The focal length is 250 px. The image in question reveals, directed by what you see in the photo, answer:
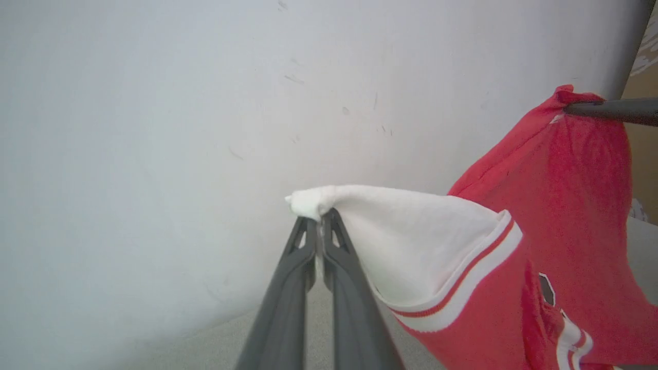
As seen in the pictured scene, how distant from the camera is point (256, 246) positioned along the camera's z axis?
1.575 feet

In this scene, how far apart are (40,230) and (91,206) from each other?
0.079m

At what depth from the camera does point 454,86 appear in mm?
502

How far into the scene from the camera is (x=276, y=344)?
54 mm

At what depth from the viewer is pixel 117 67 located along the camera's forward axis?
315mm

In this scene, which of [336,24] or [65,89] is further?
[336,24]

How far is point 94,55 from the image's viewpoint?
0.302m

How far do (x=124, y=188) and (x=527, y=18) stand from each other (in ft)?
2.666

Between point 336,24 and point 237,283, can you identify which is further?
point 237,283

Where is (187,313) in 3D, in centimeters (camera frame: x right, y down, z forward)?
(-26.8, 26.2, 48.3)

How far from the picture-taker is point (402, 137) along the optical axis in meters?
0.503

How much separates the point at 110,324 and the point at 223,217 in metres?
0.290

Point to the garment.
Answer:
(581, 205)

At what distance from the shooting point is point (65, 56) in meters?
0.293

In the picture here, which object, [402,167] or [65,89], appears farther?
[402,167]

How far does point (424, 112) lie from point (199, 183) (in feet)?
1.404

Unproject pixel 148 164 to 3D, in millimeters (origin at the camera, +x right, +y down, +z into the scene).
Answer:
(-258, -20, 365)

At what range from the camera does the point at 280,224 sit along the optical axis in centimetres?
48.0
